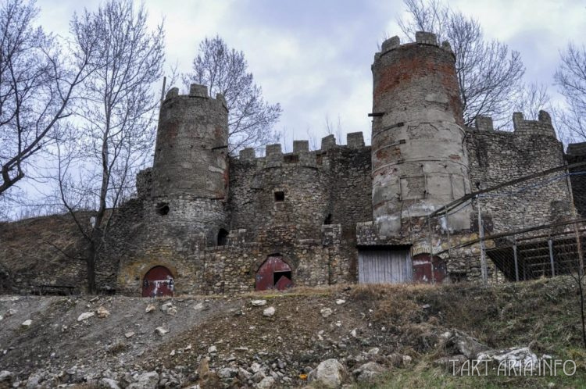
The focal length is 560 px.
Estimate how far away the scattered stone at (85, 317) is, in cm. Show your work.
Opposite edges: (76, 319), (95, 312)
Physical size ~ 42.4 cm
Size in pixels = sqrt((95 - 76)**2 + (319 - 312)**2) = 20 px
Distance = focal length * physical size / size in pixels = 560 * 42.4 / 20 = 1187.2 cm
